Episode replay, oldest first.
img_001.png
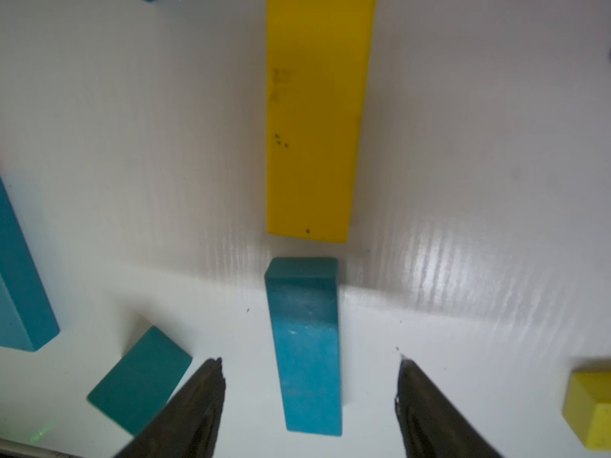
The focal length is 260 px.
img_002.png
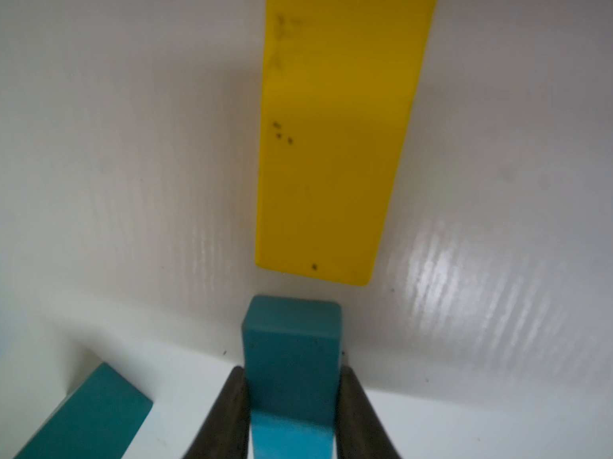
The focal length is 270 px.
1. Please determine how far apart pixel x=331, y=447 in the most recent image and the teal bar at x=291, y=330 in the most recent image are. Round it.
0.04 meters
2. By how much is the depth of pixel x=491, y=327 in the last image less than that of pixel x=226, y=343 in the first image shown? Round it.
0.06 meters
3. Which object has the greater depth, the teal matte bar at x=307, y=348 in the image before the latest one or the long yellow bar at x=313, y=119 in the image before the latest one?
the teal matte bar
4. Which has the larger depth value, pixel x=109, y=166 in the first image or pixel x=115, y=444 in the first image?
pixel x=115, y=444 in the first image
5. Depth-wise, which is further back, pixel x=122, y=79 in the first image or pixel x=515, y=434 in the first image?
pixel x=515, y=434 in the first image
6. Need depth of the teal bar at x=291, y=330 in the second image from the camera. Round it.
0.07 meters
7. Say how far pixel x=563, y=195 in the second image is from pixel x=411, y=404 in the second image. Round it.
0.08 meters
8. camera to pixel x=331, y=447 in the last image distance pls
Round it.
0.09 meters
